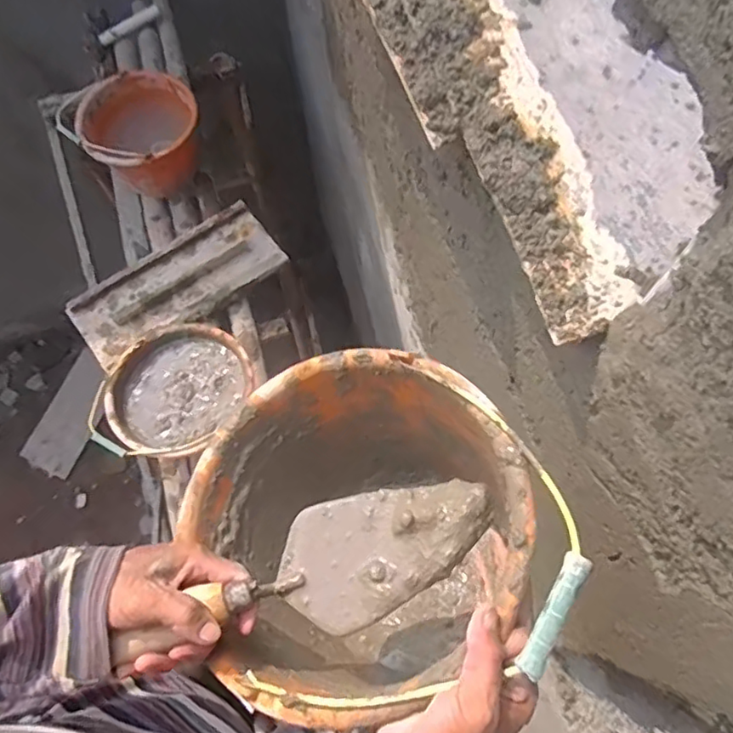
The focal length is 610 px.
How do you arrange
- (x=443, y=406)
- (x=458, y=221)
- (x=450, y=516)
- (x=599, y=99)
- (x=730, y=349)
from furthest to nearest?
(x=458, y=221)
(x=599, y=99)
(x=443, y=406)
(x=450, y=516)
(x=730, y=349)

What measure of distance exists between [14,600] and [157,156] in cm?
127.8

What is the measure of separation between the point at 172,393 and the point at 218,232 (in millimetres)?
496

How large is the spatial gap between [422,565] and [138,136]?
147.1 centimetres

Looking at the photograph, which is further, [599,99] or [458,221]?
[458,221]

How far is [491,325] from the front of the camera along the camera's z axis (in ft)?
2.486

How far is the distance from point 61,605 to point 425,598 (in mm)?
321

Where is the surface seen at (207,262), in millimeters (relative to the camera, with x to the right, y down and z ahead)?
(-389, -256, 1500)

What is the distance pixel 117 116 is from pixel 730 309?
60.76 inches

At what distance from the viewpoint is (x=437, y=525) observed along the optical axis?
1.415ft

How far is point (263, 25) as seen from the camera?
2195 mm

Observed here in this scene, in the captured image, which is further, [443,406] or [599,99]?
[599,99]

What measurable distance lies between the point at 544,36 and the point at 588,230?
20.5 centimetres

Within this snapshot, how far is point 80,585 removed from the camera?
400 millimetres

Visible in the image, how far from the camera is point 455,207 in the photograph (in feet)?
2.583

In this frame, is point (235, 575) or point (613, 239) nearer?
point (235, 575)

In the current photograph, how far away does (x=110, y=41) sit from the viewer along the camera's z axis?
1.813 m

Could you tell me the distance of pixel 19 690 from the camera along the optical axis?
40.1 cm

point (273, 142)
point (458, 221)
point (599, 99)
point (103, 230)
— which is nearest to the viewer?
point (599, 99)

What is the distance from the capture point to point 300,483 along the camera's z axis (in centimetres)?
60.4

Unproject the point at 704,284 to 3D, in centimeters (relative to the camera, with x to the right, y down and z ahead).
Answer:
(18.4, -4.5, 33.4)

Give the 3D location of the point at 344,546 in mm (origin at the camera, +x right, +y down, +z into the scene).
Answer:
(-16, 134, 457)

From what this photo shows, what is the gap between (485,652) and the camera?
35.4 centimetres
